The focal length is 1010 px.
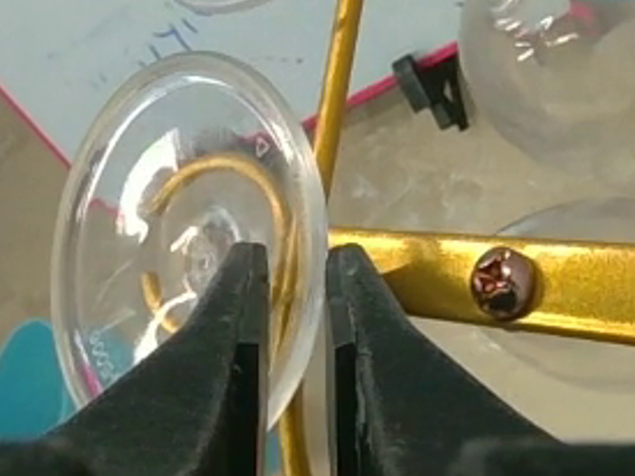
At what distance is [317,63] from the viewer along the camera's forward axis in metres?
0.582

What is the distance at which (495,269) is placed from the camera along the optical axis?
0.490 feet

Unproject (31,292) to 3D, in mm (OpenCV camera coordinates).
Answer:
(-246, 45, 865)

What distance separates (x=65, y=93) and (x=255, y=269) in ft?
1.926

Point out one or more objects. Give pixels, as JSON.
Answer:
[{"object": "clear wine glass", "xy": [172, 192]}]

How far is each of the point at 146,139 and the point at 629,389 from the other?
1.187 ft

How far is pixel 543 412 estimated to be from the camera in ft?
1.651

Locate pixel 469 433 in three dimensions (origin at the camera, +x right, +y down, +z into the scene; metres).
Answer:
(0.012, 0.015, 0.081)

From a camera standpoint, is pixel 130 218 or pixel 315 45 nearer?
pixel 130 218

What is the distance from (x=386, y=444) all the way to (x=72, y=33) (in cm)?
60.7

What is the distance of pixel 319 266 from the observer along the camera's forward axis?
136 mm

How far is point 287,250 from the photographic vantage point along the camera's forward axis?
0.479ft

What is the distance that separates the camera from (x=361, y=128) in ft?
2.042

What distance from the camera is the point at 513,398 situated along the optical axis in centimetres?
51.7

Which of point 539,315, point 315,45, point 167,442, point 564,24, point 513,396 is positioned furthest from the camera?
point 315,45

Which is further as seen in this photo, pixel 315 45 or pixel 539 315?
pixel 315 45

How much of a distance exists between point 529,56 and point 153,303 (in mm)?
114

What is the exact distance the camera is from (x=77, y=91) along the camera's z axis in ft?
2.219
